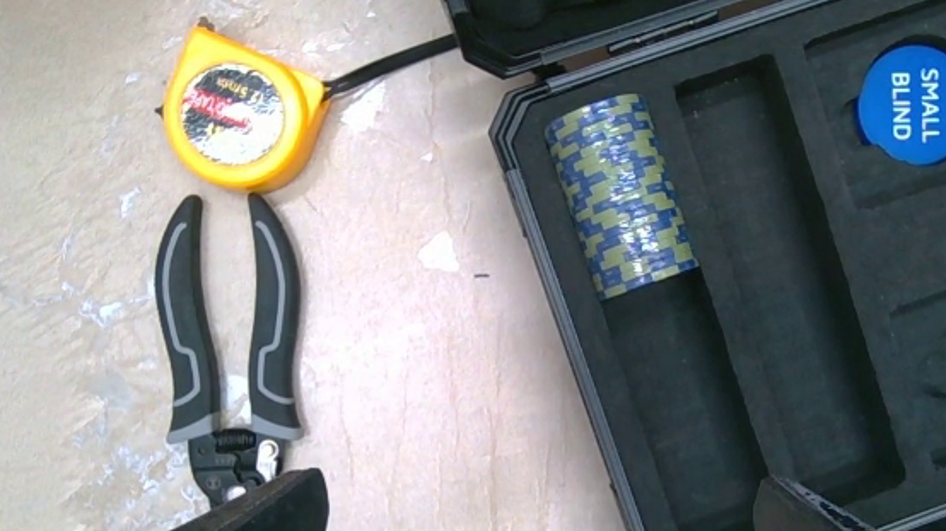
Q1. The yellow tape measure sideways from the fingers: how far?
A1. left 127 mm

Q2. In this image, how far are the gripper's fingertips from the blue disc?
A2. about 246 mm

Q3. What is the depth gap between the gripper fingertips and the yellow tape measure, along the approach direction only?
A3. about 192 mm

